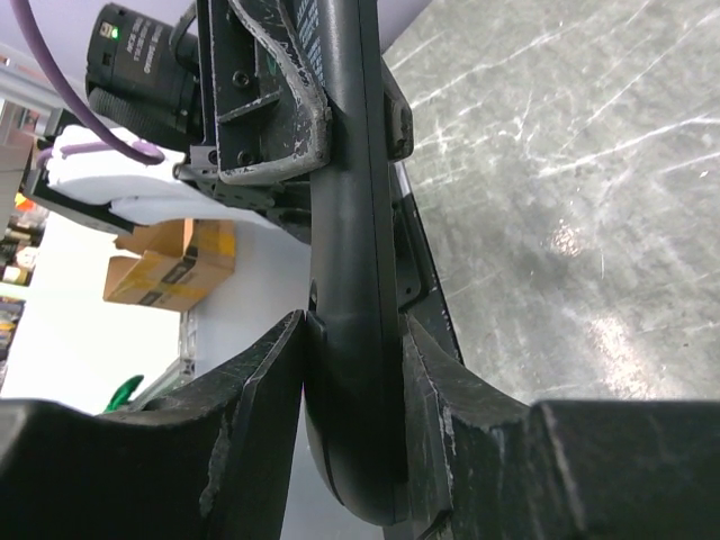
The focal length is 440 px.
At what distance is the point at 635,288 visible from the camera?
282mm

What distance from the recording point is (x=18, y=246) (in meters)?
2.186

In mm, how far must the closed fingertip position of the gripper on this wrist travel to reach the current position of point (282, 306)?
451

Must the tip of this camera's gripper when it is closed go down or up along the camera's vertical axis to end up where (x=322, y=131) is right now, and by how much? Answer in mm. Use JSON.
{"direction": "up", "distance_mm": 52}

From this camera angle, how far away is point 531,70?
0.391 meters

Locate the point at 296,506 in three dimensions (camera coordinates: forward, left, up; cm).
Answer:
(46.1, 7.5, -25.1)

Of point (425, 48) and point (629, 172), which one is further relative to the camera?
point (425, 48)

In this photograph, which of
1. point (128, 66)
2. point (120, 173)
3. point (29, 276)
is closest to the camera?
point (128, 66)

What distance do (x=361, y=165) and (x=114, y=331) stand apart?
1.269 metres

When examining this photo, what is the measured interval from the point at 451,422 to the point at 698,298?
0.873 ft

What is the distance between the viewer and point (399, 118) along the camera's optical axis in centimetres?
11.5

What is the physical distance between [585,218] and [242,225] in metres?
0.572

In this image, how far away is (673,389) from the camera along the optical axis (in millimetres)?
253

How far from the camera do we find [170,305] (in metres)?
0.800

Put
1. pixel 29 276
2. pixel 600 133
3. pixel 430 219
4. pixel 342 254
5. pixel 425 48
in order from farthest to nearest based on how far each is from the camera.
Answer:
pixel 29 276 > pixel 425 48 > pixel 430 219 > pixel 600 133 > pixel 342 254

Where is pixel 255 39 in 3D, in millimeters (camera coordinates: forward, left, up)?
(170, 44, 88)

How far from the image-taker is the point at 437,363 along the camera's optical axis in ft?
0.318

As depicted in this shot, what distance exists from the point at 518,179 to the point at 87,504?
1.234 ft

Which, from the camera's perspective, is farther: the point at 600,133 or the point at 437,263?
the point at 437,263

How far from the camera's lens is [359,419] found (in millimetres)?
120

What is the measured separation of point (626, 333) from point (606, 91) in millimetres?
184

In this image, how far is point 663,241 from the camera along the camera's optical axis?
27.7cm

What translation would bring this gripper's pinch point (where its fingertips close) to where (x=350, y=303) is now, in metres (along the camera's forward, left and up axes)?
(-0.031, -0.001, 0.009)

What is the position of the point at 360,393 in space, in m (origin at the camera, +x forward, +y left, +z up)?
(0.119, 0.002, -0.034)

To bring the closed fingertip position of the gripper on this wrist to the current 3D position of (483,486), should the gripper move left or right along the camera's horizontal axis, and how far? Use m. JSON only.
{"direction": "right", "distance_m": 0.019}

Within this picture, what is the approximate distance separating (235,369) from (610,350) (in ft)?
0.874

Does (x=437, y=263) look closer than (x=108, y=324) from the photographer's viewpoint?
Yes
